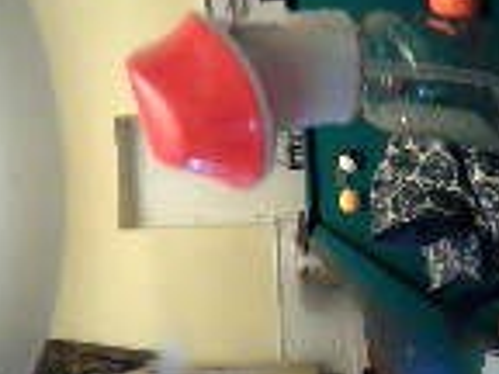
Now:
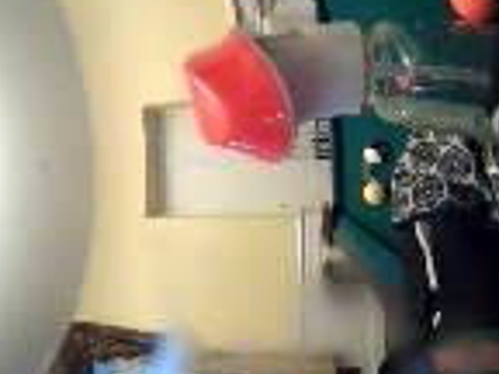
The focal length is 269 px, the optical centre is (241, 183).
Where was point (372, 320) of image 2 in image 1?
[351, 327]
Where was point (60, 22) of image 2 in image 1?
[32, 29]
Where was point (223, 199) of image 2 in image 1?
[197, 209]
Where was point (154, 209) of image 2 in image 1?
[127, 221]
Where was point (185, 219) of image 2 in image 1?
[158, 231]
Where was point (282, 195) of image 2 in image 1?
[256, 205]
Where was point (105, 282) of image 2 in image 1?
[79, 297]
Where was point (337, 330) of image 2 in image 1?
[316, 338]
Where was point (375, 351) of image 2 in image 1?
[357, 357]
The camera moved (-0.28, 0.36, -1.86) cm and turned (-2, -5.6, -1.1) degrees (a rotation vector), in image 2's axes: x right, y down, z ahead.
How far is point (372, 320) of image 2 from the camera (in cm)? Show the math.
In image 1: (351, 327)
Lens distortion: too large to triangulate
Depth by eye ≈ 214.6 cm
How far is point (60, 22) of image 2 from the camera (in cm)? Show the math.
In image 1: (32, 29)
Lens distortion: too large to triangulate
Depth by eye ≈ 273.2 cm
